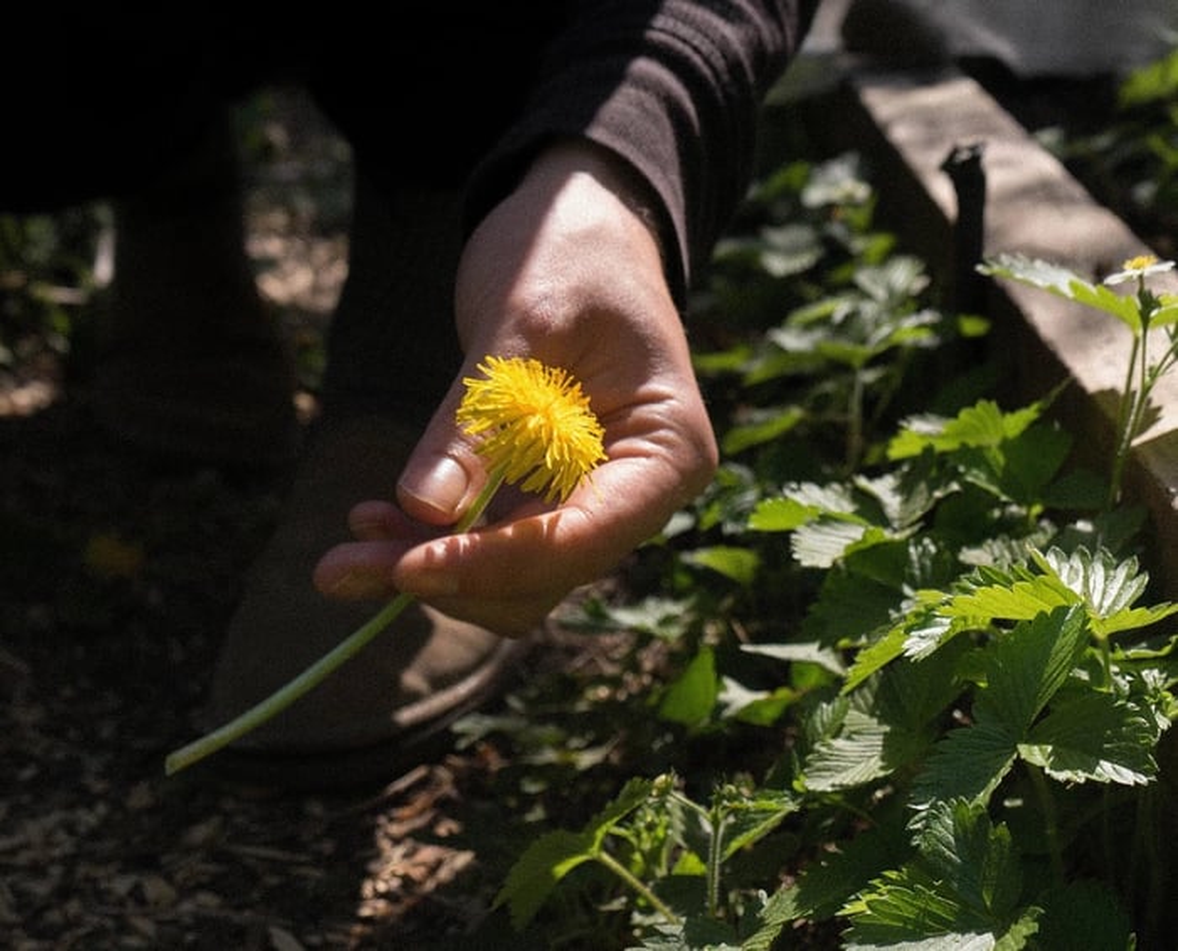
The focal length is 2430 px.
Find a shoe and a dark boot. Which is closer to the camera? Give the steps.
Shoe: pixel (308, 625), depth ≈ 92.0 cm
Dark boot: pixel (194, 324), depth ≈ 117.9 cm
Compare the depths: 92.0 < 117.9
Answer: shoe
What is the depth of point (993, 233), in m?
0.957
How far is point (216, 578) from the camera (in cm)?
107.4
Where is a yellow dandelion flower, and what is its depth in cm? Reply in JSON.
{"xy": [512, 451], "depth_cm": 67.9}
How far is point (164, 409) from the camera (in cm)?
116.2
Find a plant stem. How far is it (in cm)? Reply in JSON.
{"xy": [315, 667], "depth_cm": 73.3}
